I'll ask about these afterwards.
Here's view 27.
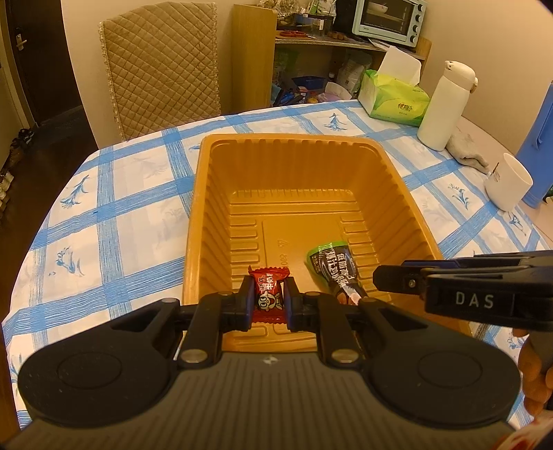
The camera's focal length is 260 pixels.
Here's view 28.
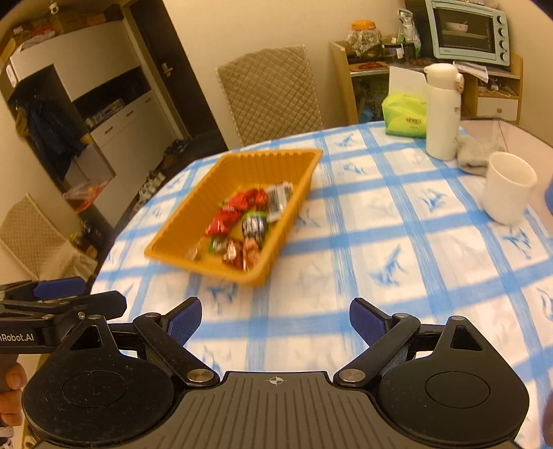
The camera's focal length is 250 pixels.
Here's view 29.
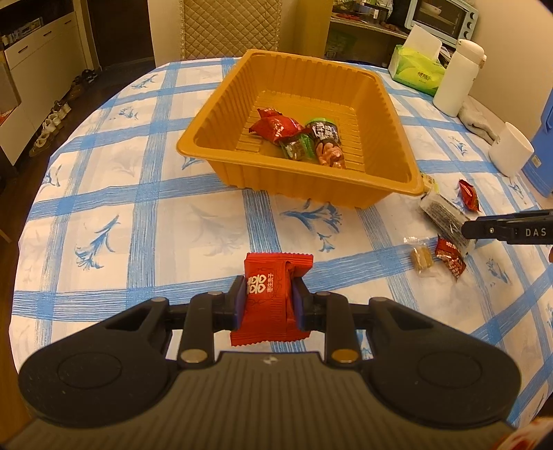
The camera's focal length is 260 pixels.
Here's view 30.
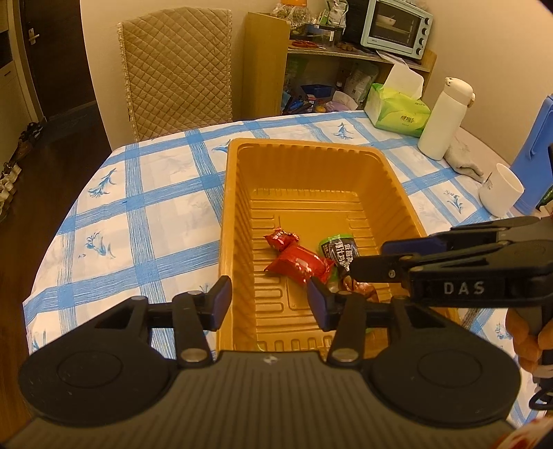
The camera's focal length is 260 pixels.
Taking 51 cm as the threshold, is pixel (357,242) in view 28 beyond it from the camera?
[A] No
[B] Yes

[A] No

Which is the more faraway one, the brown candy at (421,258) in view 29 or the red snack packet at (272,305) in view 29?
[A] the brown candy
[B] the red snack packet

[A] the brown candy

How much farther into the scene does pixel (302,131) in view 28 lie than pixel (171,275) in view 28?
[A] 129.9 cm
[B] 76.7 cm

[B] 76.7 cm

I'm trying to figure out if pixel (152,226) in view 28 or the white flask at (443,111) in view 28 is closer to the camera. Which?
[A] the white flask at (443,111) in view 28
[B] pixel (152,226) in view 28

[A] the white flask at (443,111) in view 28

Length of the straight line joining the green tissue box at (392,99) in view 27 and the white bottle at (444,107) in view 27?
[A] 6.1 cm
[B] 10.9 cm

[B] 10.9 cm

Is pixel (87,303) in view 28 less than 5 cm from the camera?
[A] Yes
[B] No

[B] No

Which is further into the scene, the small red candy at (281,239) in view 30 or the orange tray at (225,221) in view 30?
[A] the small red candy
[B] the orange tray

[A] the small red candy

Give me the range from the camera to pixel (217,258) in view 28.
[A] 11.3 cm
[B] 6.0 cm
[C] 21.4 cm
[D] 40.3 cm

[D] 40.3 cm

